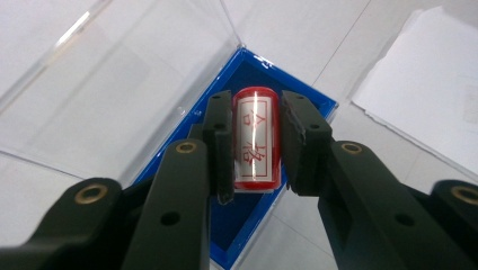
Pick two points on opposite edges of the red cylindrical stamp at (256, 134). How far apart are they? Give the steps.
True span ≈ 4.6 cm
Opposite edges: (256, 87), (257, 190)
Span in the image = √((257 − 256)² + (190 − 87)²) = 103 px
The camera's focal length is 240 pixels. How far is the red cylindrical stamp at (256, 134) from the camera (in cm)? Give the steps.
Distance = focal length × true span ÷ span in the image = 240 × 4.6 ÷ 103 = 10.7 cm
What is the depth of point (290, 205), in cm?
16.9
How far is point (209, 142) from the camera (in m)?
0.085
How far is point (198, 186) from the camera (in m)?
0.064
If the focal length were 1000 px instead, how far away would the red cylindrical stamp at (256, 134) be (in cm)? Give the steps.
Distance = focal length × true span ÷ span in the image = 1000 × 4.6 ÷ 103 = 44.7 cm
